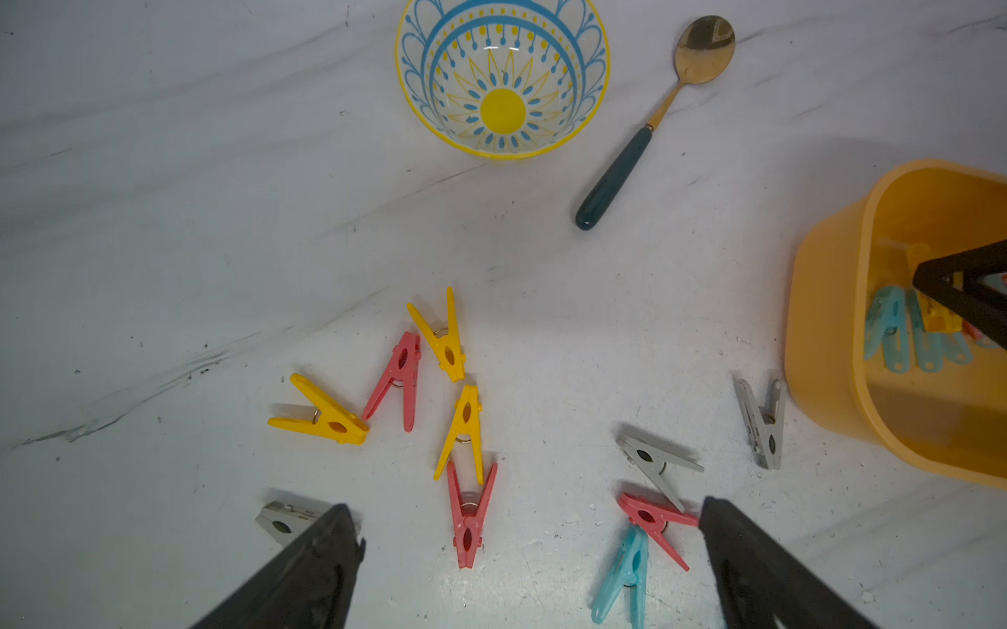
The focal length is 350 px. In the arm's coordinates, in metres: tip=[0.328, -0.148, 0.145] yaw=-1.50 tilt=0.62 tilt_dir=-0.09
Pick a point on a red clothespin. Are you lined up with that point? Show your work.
Red clothespin: pixel (404, 365)
Spot straight below the gripper: (493, 430)
Gap right in the image ≈ -0.054 m
Gap up in the image ≈ 0.038 m
Image right, in the arm's axes = (cos(yaw), sin(yaw)) = (cos(-1.50), sin(-1.50)) = (0.071, -0.997)
Image up, in the arm's axes = (-sin(yaw), cos(yaw)) = (0.997, 0.071)
Move = gap right × image right + gap up × image up = -0.054 × (0.071, -0.997) + 0.038 × (0.997, 0.071) = (0.034, 0.057) m
Goal = tip + move = (0.328, -0.148) + (0.034, 0.057) = (0.362, -0.091) m
Length of the move = √(0.034² + 0.057²) = 0.066 m
Lined up (within 0.02 m)? 0.066 ≥ 0.02, so no
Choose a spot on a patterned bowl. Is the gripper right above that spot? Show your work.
Patterned bowl: pixel (501, 66)
Spot straight below the gripper: (493, 430)
Gap right in the image ≈ 0.004 m
Gap up in the image ≈ 0.227 m
Image right, in the arm's axes = (cos(yaw), sin(yaw)) = (cos(-1.50), sin(-1.50)) = (0.071, -0.997)
Image up, in the arm's axes = (-sin(yaw), cos(yaw)) = (0.997, 0.071)
Move = gap right × image right + gap up × image up = 0.004 × (0.071, -0.997) + 0.227 × (0.997, 0.071) = (0.227, 0.012) m
Goal = tip + move = (0.328, -0.148) + (0.227, 0.012) = (0.555, -0.136) m
Length of the move = √(0.227² + 0.012²) = 0.227 m
Lined up (within 0.02 m)? 0.227 ≥ 0.02, so no
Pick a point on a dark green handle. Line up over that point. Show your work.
Dark green handle: pixel (599, 197)
Spot straight below the gripper: (493, 430)
Gap right in the image ≈ 0.070 m
Gap up in the image ≈ 0.142 m
Image right, in the arm's axes = (cos(yaw), sin(yaw)) = (cos(-1.50), sin(-1.50)) = (0.071, -0.997)
Image up, in the arm's axes = (-sin(yaw), cos(yaw)) = (0.997, 0.071)
Move = gap right × image right + gap up × image up = 0.070 × (0.071, -0.997) + 0.142 × (0.997, 0.071) = (0.147, -0.060) m
Goal = tip + move = (0.328, -0.148) + (0.147, -0.060) = (0.475, -0.208) m
Length of the move = √(0.147² + (-0.060)²) = 0.159 m
Lined up before the move (within 0.02 m)? 0.159 ≥ 0.02, so no
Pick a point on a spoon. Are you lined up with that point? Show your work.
Spoon: pixel (704, 51)
Spot straight below the gripper: (493, 430)
Gap right in the image ≈ 0.149 m
Gap up in the image ≈ 0.248 m
Image right, in the arm's axes = (cos(yaw), sin(yaw)) = (cos(-1.50), sin(-1.50)) = (0.071, -0.997)
Image up, in the arm's axes = (-sin(yaw), cos(yaw)) = (0.997, 0.071)
Move = gap right × image right + gap up × image up = 0.149 × (0.071, -0.997) + 0.248 × (0.997, 0.071) = (0.258, -0.131) m
Goal = tip + move = (0.328, -0.148) + (0.258, -0.131) = (0.586, -0.279) m
Length of the move = √(0.258² + (-0.131)²) = 0.289 m
Lined up (within 0.02 m)? 0.289 ≥ 0.02, so no
